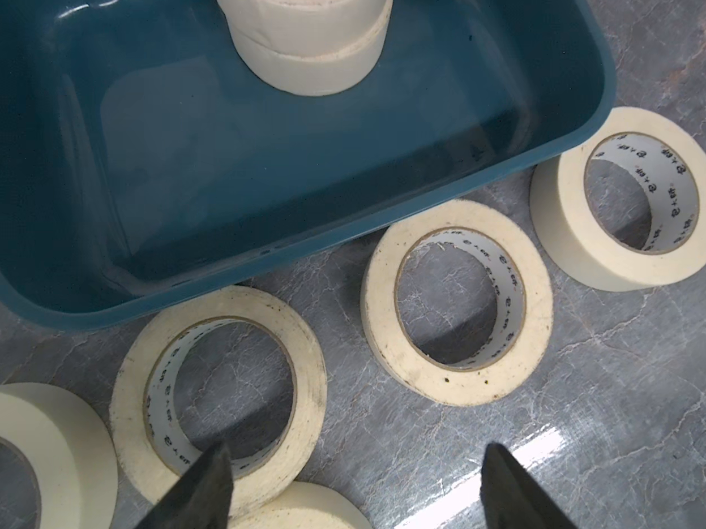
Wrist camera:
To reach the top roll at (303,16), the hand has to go left.
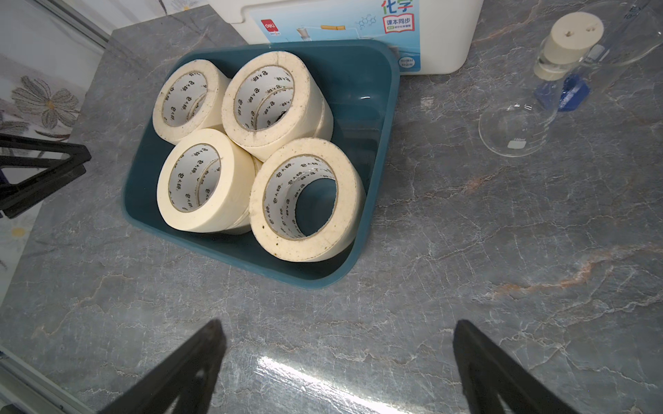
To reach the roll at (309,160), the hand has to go left.
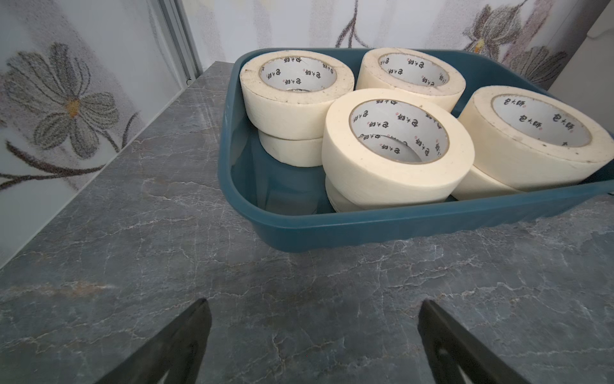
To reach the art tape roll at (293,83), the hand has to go left.
